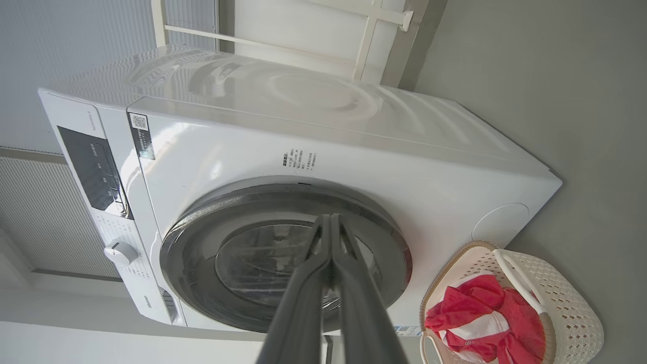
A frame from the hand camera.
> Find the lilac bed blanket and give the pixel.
This photo doesn't show any lilac bed blanket.
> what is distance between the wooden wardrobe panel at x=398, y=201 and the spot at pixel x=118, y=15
No wooden wardrobe panel in view, so I can't say.
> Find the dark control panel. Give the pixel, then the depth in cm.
x=93, y=169, 38.2 cm
